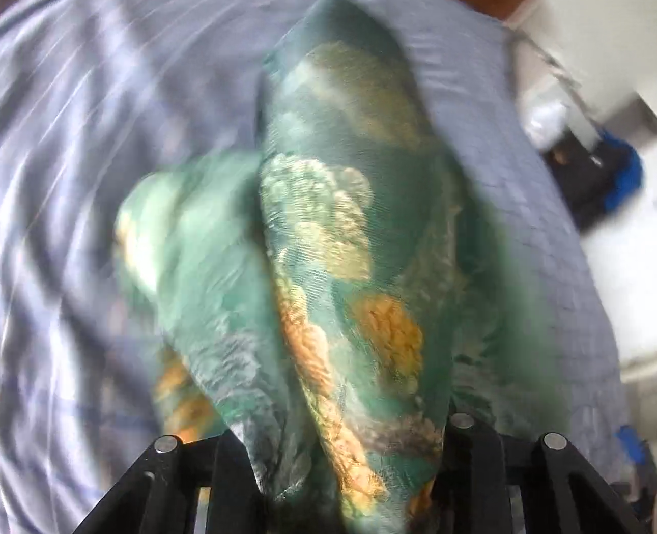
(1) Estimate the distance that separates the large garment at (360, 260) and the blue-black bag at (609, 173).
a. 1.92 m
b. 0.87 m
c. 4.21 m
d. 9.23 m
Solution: a. 1.92 m
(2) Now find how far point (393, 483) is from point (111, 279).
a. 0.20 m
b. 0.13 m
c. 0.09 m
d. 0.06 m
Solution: a. 0.20 m
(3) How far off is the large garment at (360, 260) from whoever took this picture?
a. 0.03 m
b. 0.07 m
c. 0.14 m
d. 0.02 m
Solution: b. 0.07 m
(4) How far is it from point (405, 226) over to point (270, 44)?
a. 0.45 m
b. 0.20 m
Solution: a. 0.45 m
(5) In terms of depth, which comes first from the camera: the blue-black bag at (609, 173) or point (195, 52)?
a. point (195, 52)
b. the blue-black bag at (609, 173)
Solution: a. point (195, 52)
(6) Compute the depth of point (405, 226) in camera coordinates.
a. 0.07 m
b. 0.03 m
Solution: a. 0.07 m
